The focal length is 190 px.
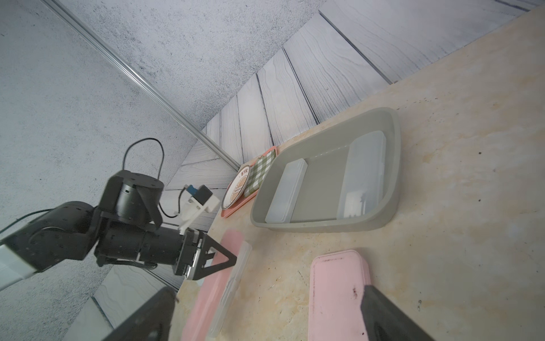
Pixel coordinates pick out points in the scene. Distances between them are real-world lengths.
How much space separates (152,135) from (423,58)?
0.951m

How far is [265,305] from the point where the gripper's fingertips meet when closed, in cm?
33.4

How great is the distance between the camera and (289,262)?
395 millimetres

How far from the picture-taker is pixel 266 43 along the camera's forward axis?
22.86 inches

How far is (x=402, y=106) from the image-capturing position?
1.356 feet

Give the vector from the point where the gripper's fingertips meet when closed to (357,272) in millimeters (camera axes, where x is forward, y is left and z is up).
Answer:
(171, -123, -70)

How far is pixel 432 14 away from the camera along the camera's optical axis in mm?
399

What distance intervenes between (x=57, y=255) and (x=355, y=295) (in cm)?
39.5

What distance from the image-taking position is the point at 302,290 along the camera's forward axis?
1.117ft

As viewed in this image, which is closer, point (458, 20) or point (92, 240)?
point (92, 240)

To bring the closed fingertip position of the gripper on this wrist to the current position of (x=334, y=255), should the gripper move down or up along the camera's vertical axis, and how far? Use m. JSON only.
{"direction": "down", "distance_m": 0.061}

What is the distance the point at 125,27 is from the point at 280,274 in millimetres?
917

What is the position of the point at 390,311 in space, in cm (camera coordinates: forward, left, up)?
(7.4, -4.7, -4.7)

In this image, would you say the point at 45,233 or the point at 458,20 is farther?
the point at 458,20

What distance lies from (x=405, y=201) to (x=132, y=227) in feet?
1.394

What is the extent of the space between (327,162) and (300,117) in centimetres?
25.8

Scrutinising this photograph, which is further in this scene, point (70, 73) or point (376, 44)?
point (70, 73)

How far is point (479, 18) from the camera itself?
0.378 m

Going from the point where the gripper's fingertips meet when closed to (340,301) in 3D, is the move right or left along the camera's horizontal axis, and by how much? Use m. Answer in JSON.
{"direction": "right", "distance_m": 0.097}

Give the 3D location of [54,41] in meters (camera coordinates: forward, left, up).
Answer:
(0.671, 0.752, 0.457)

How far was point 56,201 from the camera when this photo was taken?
0.603 meters

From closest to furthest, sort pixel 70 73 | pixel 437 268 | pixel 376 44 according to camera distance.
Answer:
pixel 437 268 < pixel 376 44 < pixel 70 73

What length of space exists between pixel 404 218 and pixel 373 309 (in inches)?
10.29

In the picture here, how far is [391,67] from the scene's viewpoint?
0.482m

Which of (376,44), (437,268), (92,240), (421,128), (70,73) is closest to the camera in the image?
(437,268)

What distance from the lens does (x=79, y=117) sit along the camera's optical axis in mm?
682

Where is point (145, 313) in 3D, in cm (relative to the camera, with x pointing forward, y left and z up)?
(7.4, 4.8, -4.8)
